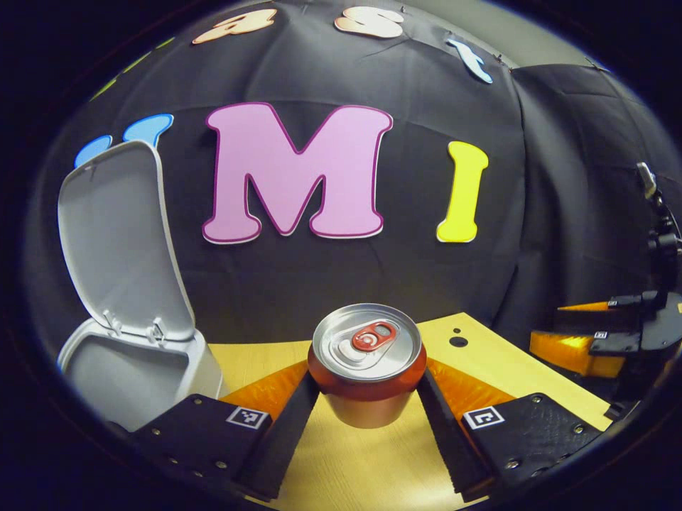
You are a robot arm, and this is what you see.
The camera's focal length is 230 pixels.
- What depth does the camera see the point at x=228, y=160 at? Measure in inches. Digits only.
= 13.5
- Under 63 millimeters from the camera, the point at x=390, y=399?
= nope
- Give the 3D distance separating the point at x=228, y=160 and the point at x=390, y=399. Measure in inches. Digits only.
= 17.4
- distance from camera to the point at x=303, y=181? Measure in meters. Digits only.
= 0.396
